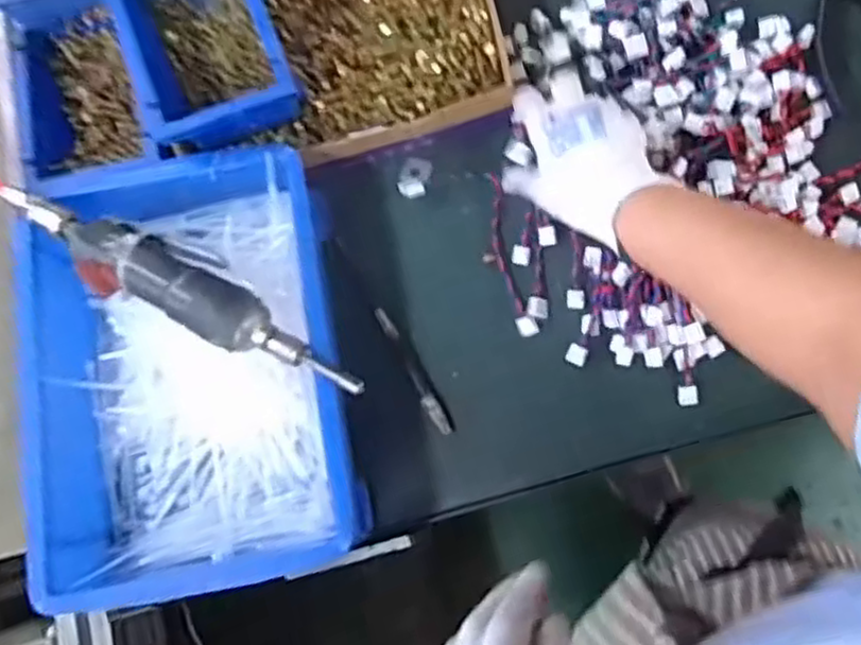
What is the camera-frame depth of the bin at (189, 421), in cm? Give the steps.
Opposite edges: (195, 154), (195, 598)
Actual span across the view ~ 32.3 cm
Span in the image = 598 - 154 = 444 px
Focal length ~ 760 px
Distance = focal length * actual span / span in the image = 760 * 32.3 / 444 = 55.3 cm
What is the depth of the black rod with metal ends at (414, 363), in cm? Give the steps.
Opposite edges: (381, 306), (449, 435)
Actual span across the view ~ 11.3 cm
Span in the image = sqrt((449 - 381)**2 + (435 - 306)**2) = 146 px
Distance = focal length * actual span / span in the image = 760 * 11.3 / 146 = 58.8 cm
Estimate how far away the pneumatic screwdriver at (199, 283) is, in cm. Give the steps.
Opposite edges: (0, 195), (362, 382)
Actual span across the view ~ 27.8 cm
Span in the image = sqrt((362 - 0)**2 + (382 - 195)**2) = 407 px
Distance = focal length * actual span / span in the image = 760 * 27.8 / 407 = 51.9 cm
